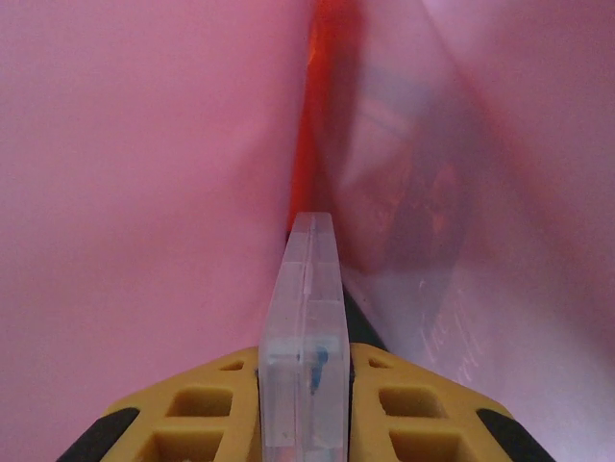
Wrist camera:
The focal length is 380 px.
Query: distance camera the spot at <376, 373>
Report lengths in m. Return JSON.
Result: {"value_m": 0.076}
Query: How far does the spot at <376, 373> sit from the spot at <245, 154> (m)? Return JSON.
Result: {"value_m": 0.098}
Query: Find the depth of the spot at <245, 154>. Report lengths in m. Return JSON.
Result: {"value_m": 0.145}
Query: From this vantage point, how far off is the spot at <138, 412> (m)? Return JSON.
Result: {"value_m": 0.063}
Query: Need the closer of the spot at <370, 405> and the spot at <174, 269> to the camera. Return JSON.
Result: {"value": "spot at <370, 405>"}
Query: What's the distance to the spot at <278, 441> from the camera position (m)? Return JSON.
Result: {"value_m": 0.068}
Query: More than 0.16 metres between the camera and the spot at <293, 260>? Return JSON.
Result: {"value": false}
Query: If I drew a straight line from the spot at <370, 405> to the spot at <138, 412>, how long would it be (m)? Return JSON.
Result: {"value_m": 0.039}
